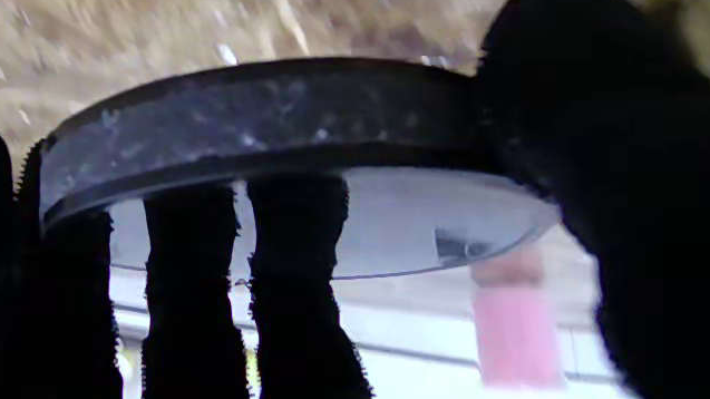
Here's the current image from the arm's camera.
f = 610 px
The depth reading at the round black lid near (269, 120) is 7.9 cm.
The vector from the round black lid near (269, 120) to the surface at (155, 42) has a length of 10.9 cm.
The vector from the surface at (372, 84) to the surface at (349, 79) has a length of 0.3 cm.
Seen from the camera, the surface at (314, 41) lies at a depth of 17.6 cm.
